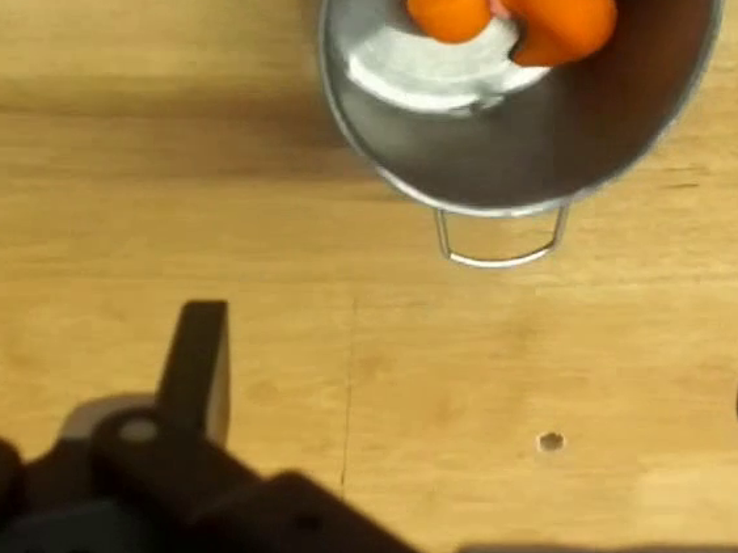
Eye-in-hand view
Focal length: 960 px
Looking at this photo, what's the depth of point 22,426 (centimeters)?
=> 34.2 cm
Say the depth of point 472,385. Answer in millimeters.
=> 361 mm
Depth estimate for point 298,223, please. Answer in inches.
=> 12.4 in
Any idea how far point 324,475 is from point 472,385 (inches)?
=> 2.6 in
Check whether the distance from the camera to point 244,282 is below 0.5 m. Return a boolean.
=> True
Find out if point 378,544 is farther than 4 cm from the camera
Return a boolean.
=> True
